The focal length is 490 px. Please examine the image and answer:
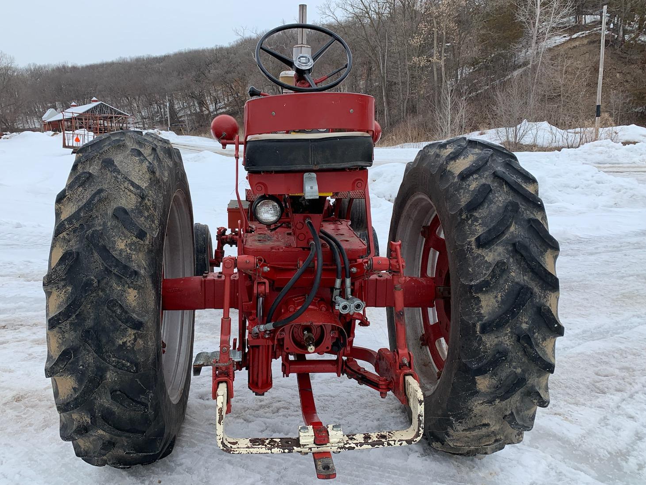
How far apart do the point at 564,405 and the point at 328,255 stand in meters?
1.76

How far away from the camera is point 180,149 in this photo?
26.3 metres

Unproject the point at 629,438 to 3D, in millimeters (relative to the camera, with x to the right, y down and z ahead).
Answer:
(1633, 1043, 2631)

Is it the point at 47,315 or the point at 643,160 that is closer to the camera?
the point at 47,315

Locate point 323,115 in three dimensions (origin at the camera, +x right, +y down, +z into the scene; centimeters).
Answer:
(0, -54, 207)

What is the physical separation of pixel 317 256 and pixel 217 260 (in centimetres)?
172

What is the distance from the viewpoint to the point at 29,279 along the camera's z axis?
5159 millimetres

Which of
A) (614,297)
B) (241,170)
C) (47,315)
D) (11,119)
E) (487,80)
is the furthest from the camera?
(11,119)

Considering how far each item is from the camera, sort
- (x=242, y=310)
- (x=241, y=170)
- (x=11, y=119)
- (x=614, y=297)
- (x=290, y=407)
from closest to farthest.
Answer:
(x=242, y=310)
(x=290, y=407)
(x=614, y=297)
(x=241, y=170)
(x=11, y=119)

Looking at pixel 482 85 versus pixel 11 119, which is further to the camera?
pixel 11 119

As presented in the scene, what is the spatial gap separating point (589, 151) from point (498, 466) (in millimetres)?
16861

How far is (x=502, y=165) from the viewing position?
2.18 metres

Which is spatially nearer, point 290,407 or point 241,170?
point 290,407

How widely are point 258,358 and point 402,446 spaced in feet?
2.94

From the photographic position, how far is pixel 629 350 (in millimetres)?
3689

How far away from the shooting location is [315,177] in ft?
6.89

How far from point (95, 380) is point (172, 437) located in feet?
1.94

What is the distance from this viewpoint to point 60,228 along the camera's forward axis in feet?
6.14

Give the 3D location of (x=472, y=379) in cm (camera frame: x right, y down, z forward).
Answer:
(62, 56, 201)

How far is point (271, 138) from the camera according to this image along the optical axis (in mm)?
2042

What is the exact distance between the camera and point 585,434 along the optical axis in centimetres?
266

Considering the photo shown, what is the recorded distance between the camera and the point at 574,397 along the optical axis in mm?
3057

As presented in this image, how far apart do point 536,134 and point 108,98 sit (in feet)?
179
